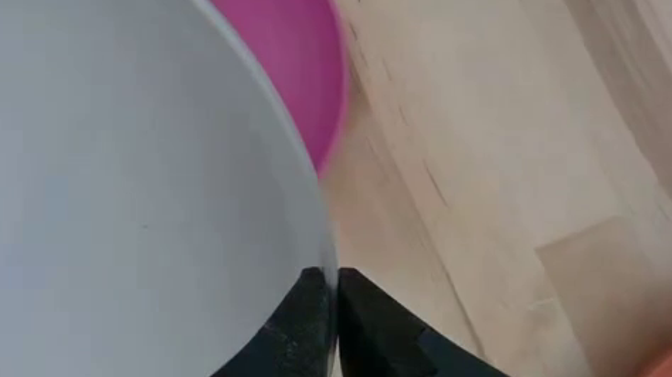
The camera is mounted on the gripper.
**How far is the spot at [516, 6] from me, looking through this camera? In centimetres, please.**
24.8

**The spot at [217, 223] is how far from the camera? In centimetres, please.**
11.8

**Straight-line distance, the spot at [611, 251] to the spot at [569, 131]? In centimetres, please.**
6.6

**Is it more than 38 centimetres from the camera to the spot at [611, 251]?**
no

**distance from camera to the spot at [610, 136]? In centimetres, please.**
24.5

**The spot at [581, 221] — depth? In centimetres, please.**
24.8

**Please tell me the depth of the spot at [475, 233] as seen from the camera. In centimetres, please.**
25.5

